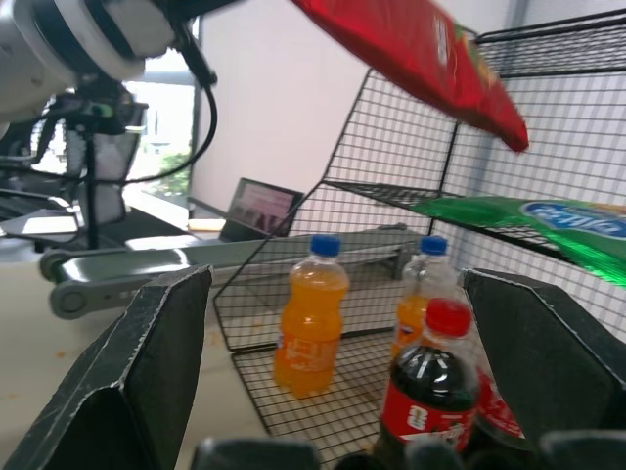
Pixel (179, 404) has a depth from the camera of 74 mm.
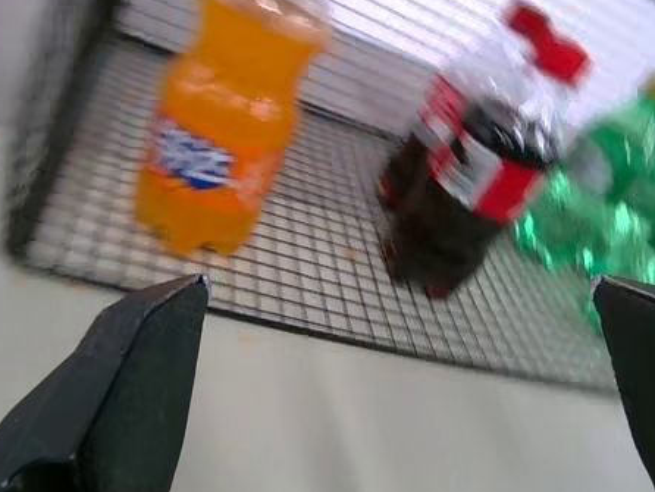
Pixel (381, 360) has a depth from the camera of 291 mm.
